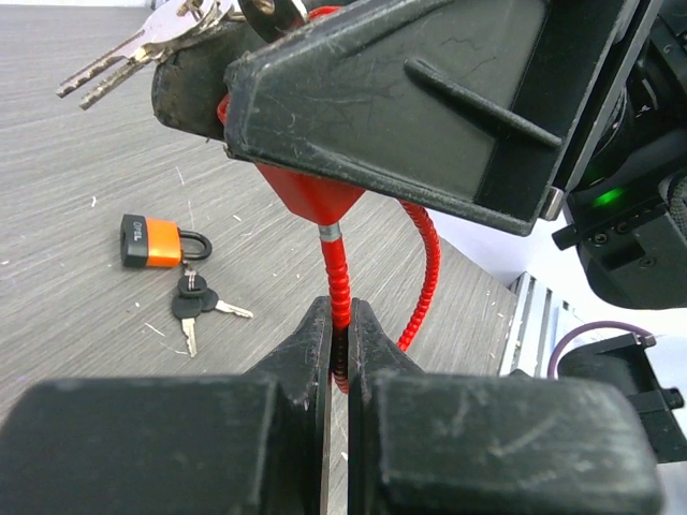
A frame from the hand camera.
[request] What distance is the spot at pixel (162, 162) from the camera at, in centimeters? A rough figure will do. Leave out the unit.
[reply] 43
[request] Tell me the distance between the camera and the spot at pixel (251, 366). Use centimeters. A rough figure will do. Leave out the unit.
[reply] 33
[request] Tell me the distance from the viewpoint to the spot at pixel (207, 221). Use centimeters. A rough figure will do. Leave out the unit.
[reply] 41
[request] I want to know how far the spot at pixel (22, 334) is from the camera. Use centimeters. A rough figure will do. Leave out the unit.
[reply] 27
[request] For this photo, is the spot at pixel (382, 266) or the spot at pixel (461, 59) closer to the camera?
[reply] spot at pixel (461, 59)
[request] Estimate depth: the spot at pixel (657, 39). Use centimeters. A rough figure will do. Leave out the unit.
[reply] 15
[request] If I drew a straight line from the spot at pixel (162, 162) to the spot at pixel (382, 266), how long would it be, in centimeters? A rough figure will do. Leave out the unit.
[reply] 26
